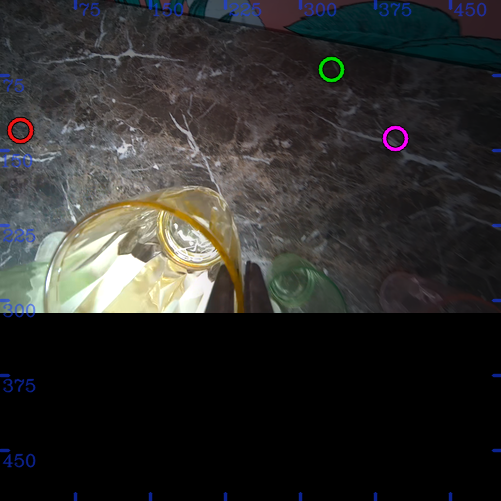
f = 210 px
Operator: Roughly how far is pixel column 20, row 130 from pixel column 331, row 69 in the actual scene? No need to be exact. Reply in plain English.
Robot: Just about 0.54 meters.
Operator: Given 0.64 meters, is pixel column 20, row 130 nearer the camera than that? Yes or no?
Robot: Yes
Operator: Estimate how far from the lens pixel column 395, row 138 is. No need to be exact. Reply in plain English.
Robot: 0.32 meters, roughly.
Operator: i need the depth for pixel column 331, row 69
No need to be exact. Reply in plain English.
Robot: Looks like 0.34 meters.
